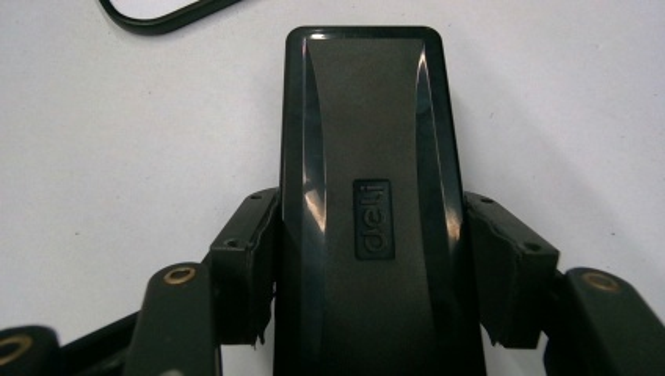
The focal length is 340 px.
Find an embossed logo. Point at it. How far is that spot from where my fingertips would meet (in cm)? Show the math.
Where the fingertips would meet: at (358, 214), depth ≈ 11.2 cm
Embossed logo: at (372, 201), depth ≈ 7.9 cm
Forward = object depth − fingertip depth = 7.9 − 11.2 = -3.3 cm
Right of the fingertips ≈ 0.1 cm
Down from the fingertips ≈ -0.5 cm
Straight-line distance = √(forward² + right² + down²) = √((-3.3)² + 0.1² + (-0.5)²) = 3.3 cm
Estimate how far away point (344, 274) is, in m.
0.075
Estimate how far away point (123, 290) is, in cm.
10.8
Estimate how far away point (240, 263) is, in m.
0.065
